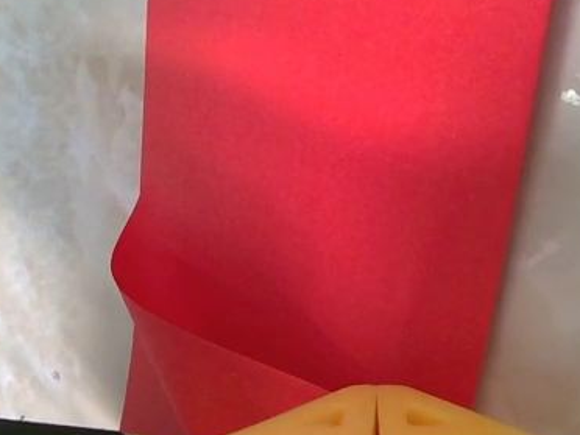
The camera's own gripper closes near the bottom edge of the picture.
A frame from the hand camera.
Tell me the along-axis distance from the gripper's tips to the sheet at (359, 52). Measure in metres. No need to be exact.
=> 0.03 m.
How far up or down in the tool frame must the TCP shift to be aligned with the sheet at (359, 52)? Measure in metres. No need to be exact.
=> Up by 0.05 m.
